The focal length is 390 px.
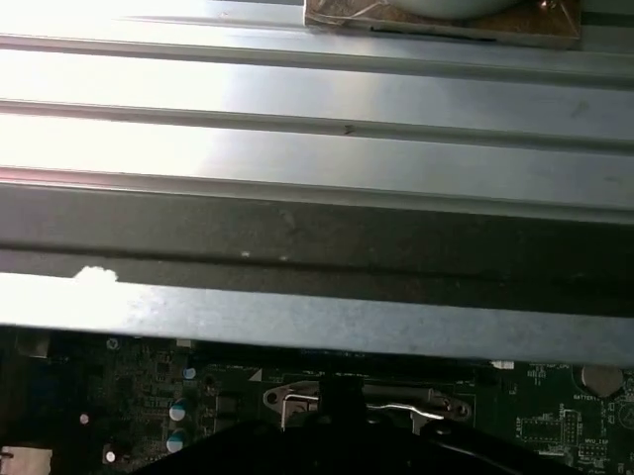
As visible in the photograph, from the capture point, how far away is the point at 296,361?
19.6 cm

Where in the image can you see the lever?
[426,415]

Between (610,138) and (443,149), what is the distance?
9.7 cm

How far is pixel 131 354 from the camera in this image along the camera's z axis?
0.197 meters

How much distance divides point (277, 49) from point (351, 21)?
0.149 ft

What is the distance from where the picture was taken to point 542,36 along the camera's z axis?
223mm

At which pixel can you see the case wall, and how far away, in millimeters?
(317, 327), 52 millimeters

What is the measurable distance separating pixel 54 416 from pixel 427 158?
23.6 cm

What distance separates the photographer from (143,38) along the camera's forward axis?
9.16 inches

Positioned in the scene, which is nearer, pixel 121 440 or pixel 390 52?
pixel 121 440

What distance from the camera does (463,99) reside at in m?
0.229

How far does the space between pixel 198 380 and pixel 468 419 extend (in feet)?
0.444

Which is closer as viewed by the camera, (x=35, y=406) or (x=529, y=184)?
(x=35, y=406)

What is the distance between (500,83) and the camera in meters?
0.229

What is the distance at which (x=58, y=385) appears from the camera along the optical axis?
7.54 inches

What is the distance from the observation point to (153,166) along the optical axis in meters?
0.224

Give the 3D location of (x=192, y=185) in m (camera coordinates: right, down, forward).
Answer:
(-0.070, -0.032, 0.225)

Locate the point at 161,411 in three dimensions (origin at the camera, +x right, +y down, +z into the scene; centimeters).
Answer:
(-7.6, 8.4, 19.5)

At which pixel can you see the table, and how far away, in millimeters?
(317, 99), 230 millimeters
